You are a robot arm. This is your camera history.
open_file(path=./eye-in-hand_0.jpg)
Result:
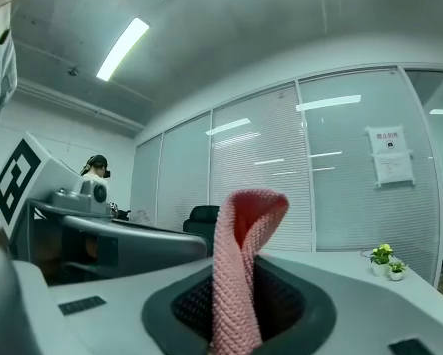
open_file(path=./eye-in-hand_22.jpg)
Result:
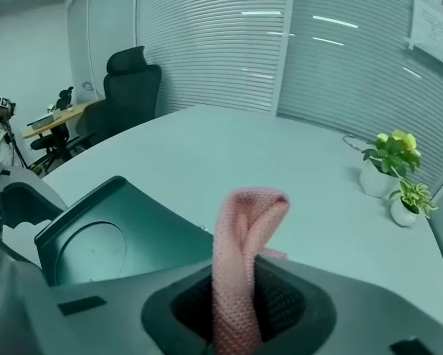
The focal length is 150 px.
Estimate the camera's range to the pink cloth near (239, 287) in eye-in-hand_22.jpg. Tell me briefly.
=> Maybe 65 mm.
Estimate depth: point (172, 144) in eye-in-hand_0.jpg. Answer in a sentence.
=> It's about 2200 mm away.
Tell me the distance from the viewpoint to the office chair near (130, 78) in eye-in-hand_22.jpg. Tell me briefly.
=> 853 mm, roughly.
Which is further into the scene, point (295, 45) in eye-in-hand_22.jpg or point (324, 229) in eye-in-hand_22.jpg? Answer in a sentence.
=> Point (295, 45) in eye-in-hand_22.jpg is more distant.
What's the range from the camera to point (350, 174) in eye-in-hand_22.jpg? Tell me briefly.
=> Roughly 302 mm.
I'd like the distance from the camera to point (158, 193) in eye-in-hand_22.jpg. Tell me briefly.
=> 267 mm, roughly.
